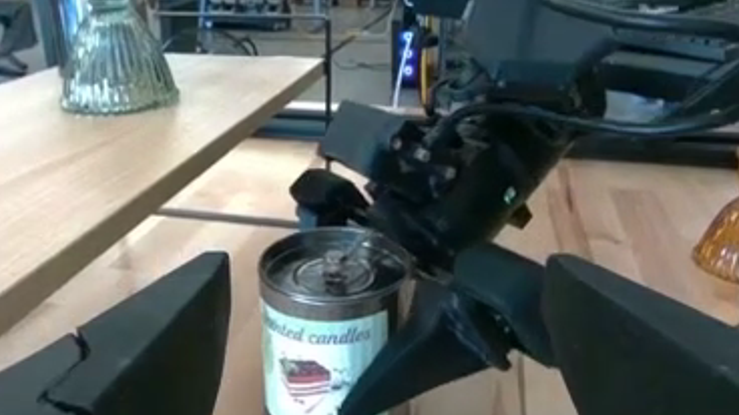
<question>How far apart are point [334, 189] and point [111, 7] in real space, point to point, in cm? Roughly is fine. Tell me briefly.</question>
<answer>The distance separating point [334, 189] and point [111, 7] is roughly 17 centimeters.</answer>
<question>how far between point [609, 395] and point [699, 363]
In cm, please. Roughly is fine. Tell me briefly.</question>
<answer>Point [699, 363] lies at a distance from point [609, 395] of about 2 centimeters.</answer>
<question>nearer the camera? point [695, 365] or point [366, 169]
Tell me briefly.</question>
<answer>Looking at point [695, 365] and point [366, 169], what sits nearer the lens is point [695, 365].</answer>
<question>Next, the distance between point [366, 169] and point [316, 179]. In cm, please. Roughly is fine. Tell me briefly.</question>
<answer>Point [366, 169] and point [316, 179] sit about 3 centimeters from each other.</answer>
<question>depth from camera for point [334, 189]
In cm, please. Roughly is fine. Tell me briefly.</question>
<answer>From where the picture was taken, point [334, 189] is about 34 centimeters away.</answer>
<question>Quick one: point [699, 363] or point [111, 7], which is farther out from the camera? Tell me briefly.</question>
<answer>Between point [111, 7] and point [699, 363], the greater distance from the camera belongs to point [111, 7].</answer>
